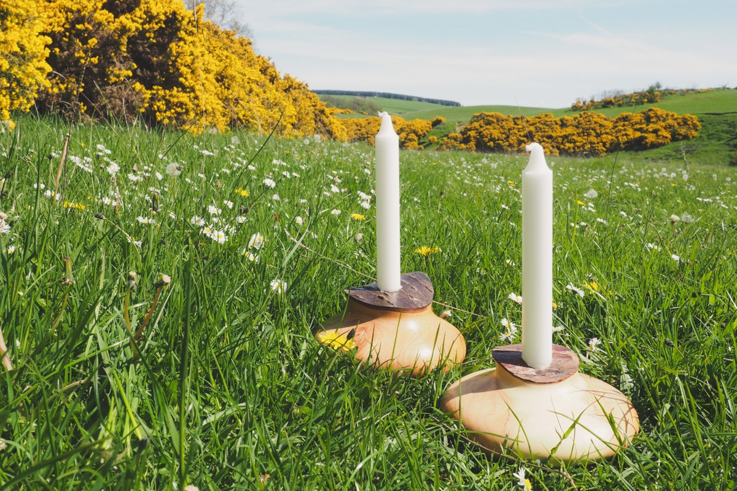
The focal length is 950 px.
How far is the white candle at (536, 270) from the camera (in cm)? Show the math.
Edges: (538, 142), (536, 369)
Physical size ≈ 17.5 cm
Apparent size = √((538 - 536)² + (369 - 142)²) = 227 px
Depth = focal length · physical size / apparent size = 950 · 17.5 / 227 = 73.2 cm
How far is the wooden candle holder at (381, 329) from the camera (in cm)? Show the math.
Edges: (315, 337), (464, 338)
Physical size ≈ 13.0 cm
Apparent size = √((464 - 315)² + (338 - 337)²) = 149 px
Depth = focal length · physical size / apparent size = 950 · 13.0 / 149 = 82.9 cm
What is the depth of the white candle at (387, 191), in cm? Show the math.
Edges: (386, 112), (389, 292)
Physical size ≈ 15.8 cm
Apparent size = √((389 - 386)² + (292 - 112)²) = 180 px
Depth = focal length · physical size / apparent size = 950 · 15.8 / 180 = 83.4 cm
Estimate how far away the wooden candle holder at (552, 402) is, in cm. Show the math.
Edges: (440, 407), (634, 408)
Physical size ≈ 15.1 cm
Apparent size = √((634 - 440)² + (408 - 407)²) = 194 px
Depth = focal length · physical size / apparent size = 950 · 15.1 / 194 = 73.9 cm
